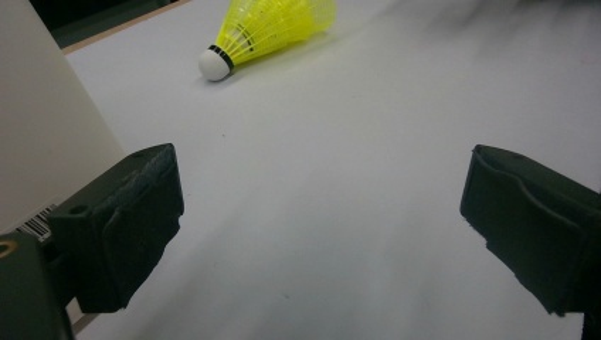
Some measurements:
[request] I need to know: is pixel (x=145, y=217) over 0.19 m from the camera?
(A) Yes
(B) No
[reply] (B)
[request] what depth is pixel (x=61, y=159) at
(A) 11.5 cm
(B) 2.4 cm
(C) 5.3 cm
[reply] (A)
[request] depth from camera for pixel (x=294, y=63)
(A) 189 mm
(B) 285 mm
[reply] (B)
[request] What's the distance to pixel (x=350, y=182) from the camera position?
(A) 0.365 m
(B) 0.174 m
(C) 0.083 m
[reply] (B)
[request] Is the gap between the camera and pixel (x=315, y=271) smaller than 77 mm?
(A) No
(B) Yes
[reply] (A)
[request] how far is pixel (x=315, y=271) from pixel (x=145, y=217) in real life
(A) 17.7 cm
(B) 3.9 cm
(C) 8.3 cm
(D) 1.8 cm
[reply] (C)
